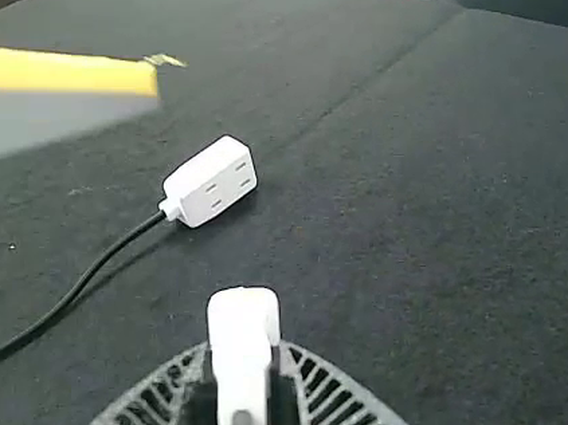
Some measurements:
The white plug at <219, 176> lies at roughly thirteen inches from the camera.
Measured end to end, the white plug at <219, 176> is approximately two inches.
